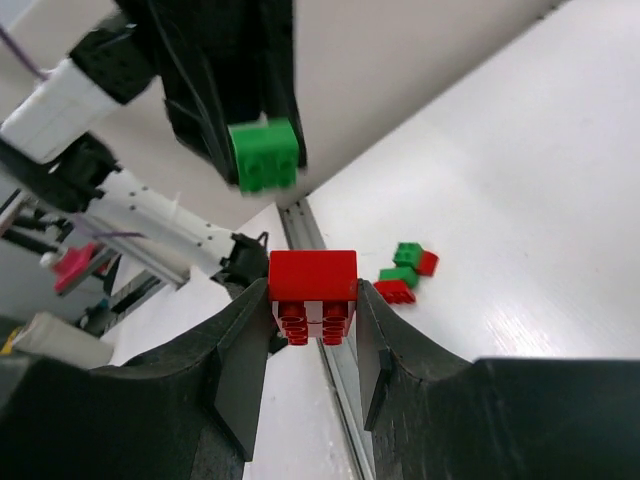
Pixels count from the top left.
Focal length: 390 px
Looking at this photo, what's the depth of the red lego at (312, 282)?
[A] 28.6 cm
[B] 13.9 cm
[B]
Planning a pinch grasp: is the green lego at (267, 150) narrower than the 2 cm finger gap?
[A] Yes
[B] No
[B]
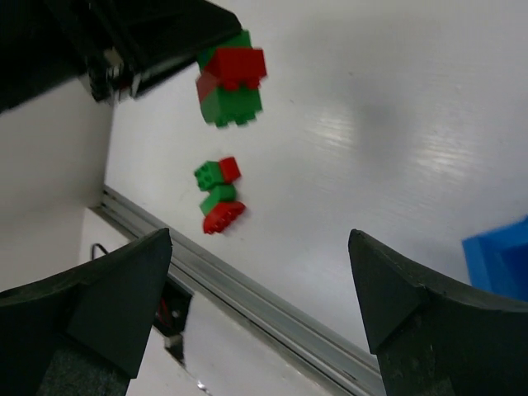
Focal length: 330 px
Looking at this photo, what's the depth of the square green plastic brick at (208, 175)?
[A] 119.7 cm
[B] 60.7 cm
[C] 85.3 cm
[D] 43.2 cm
[D]
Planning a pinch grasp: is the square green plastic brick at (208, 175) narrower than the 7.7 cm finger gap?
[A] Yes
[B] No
[A]
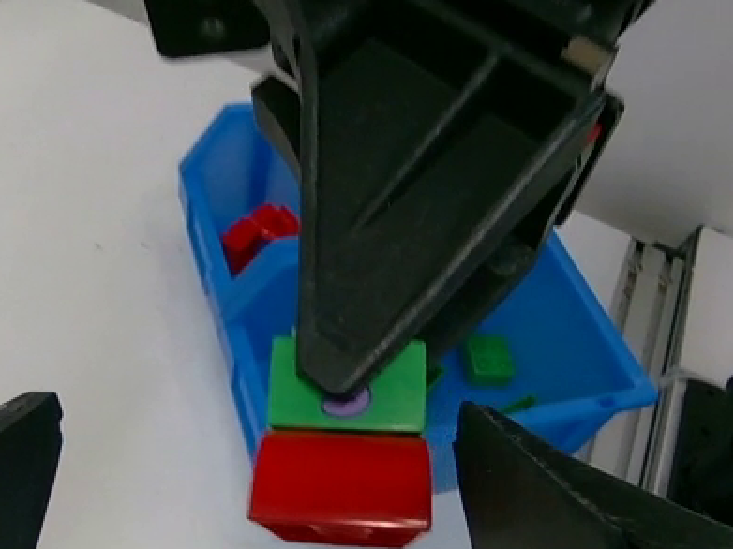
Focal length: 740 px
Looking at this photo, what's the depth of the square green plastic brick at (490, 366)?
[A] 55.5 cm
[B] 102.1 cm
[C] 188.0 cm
[A]
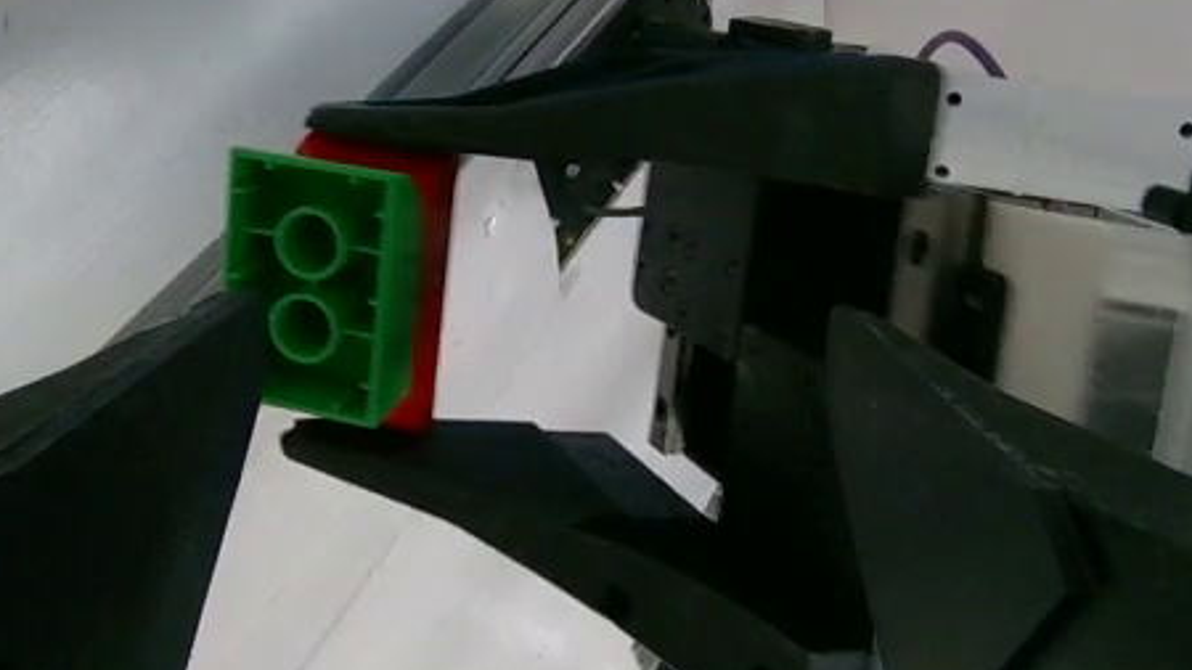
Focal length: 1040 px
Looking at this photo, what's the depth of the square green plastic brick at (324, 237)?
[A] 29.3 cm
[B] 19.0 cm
[B]
